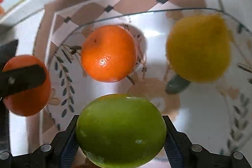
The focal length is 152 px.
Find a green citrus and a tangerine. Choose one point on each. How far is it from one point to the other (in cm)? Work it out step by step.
Green citrus: at (121, 132), depth ~ 7.8 cm
Tangerine: at (109, 53), depth ~ 13.7 cm
Difference across the image ~ 5.3 cm
Depth difference = 13.7 - 7.8 = 5.9 cm
Distance = sqrt(difference across the image**2 + depth difference**2) = sqrt(5.3**2 + 5.9**2) = 7.9 cm
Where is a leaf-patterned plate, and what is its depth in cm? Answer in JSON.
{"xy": [251, 69], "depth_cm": 11.6}
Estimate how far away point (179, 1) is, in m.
0.173
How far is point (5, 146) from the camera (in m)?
0.272
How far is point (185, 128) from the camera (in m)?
0.143
